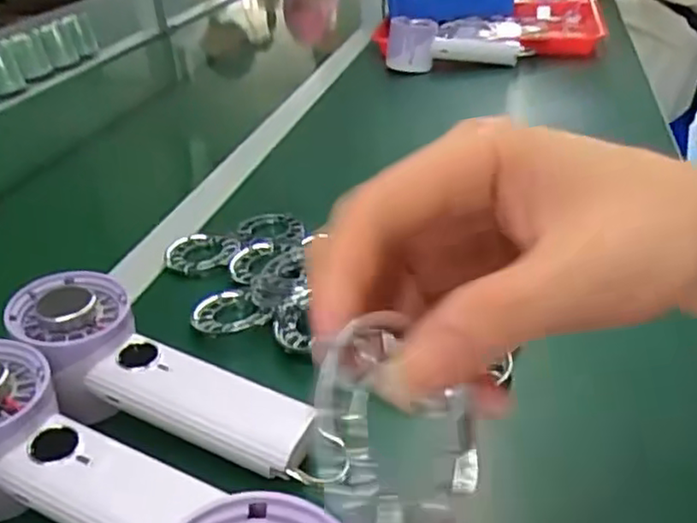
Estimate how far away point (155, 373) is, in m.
0.328
